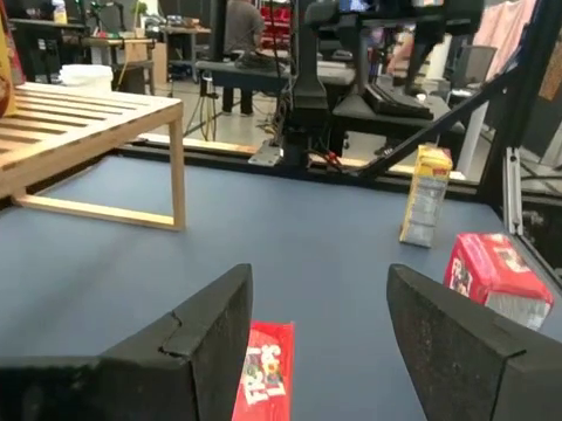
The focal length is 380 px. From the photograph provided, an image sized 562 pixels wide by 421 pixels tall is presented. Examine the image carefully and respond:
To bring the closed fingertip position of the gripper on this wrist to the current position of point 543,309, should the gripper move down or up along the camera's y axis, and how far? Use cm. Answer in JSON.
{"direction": "down", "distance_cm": 4.0}

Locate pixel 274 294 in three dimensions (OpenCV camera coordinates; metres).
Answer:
(-0.007, 0.089, 0.402)

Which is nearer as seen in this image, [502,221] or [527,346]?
[527,346]

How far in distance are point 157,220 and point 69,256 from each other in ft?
0.375

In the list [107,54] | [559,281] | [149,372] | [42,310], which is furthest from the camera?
[107,54]

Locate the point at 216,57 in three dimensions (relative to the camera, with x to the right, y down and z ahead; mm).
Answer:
(-203, -477, 1187)

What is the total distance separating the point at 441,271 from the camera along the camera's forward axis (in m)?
0.463

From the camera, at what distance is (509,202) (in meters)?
0.600

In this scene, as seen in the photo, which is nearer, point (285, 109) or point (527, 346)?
point (527, 346)

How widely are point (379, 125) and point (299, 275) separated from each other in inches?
28.26

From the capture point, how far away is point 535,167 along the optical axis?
3.810 meters

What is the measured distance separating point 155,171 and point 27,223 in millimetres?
242

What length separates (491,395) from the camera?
0.060 meters

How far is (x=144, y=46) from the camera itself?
4673mm

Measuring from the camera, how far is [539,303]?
22.3 cm

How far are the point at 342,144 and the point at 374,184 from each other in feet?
1.370

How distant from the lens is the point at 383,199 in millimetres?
656

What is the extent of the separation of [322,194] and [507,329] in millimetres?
595

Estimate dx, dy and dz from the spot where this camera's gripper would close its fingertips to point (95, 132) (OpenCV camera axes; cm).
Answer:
(-15.7, -8.1, 18.9)

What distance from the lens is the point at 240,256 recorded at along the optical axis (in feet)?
1.511

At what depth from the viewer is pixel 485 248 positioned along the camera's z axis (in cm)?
26.4

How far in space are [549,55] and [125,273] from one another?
667 mm

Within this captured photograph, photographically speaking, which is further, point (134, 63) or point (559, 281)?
point (134, 63)

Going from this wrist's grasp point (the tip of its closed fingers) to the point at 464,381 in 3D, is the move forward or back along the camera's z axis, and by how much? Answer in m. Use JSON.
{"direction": "back", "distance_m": 0.042}

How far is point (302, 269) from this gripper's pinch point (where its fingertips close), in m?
0.342

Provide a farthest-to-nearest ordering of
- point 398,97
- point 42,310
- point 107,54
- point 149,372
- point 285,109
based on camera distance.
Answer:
point 107,54 > point 398,97 > point 285,109 > point 42,310 > point 149,372

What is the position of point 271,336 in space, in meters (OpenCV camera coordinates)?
(-0.005, 0.058, 0.175)
